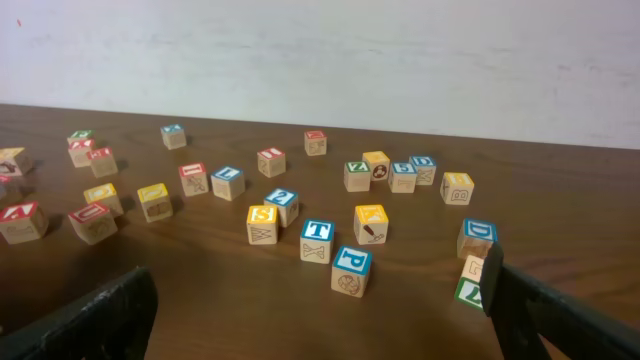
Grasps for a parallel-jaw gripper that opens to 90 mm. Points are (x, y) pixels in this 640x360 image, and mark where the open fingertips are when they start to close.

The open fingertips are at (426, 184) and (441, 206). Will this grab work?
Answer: No

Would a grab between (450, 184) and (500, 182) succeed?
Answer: No

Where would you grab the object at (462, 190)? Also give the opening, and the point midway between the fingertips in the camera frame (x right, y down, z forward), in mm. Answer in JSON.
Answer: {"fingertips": [[435, 195], [474, 195]], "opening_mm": 52, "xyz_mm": [180, 22, 423]}

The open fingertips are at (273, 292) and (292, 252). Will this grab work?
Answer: No

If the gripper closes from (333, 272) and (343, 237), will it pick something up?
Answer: No

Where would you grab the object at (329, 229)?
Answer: [[292, 245], [343, 253]]

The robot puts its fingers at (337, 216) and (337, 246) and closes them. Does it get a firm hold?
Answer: No

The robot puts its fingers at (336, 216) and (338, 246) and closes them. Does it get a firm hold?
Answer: No

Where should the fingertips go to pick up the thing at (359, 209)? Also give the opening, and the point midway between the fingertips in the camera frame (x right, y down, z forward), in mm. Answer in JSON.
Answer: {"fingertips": [[344, 231], [392, 230]], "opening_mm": 54, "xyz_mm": [57, 58, 360]}

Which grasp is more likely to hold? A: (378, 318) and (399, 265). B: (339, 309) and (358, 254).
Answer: B

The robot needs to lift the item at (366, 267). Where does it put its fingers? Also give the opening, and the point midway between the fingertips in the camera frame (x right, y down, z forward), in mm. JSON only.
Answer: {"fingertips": [[314, 294], [382, 267]], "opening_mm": 73, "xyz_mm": [31, 94, 300]}

